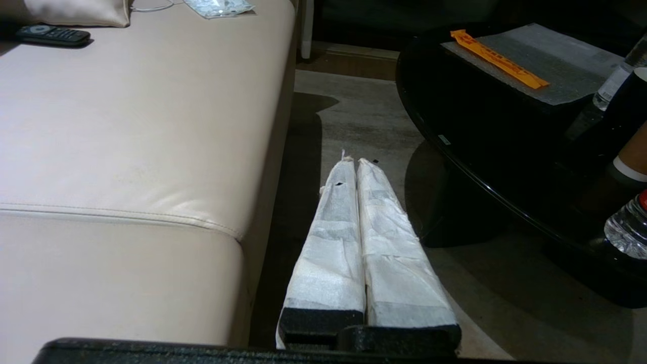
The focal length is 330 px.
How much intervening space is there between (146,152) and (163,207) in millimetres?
102

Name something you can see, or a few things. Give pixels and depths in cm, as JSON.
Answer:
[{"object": "sofa", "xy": [131, 127], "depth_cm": 47.5}]

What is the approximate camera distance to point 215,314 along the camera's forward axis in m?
0.316

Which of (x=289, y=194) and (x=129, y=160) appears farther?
(x=289, y=194)

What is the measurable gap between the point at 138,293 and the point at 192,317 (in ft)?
0.192

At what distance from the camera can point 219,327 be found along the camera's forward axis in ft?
1.012

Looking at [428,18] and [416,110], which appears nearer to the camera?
[416,110]

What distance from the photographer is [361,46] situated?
176.9 centimetres

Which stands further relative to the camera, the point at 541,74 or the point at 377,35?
the point at 377,35

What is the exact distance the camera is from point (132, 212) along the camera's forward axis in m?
0.382

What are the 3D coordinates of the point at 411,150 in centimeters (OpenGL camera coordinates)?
(32.6, 13.8, -120.4)

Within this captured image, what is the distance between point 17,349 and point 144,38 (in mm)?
580

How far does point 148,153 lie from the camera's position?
445mm

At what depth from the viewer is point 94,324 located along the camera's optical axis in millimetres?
289

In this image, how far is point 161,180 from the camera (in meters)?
0.417

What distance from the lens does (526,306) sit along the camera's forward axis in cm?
82.0

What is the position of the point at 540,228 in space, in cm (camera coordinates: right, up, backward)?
(28.7, -5.3, -42.8)

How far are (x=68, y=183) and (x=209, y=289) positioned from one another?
0.236m
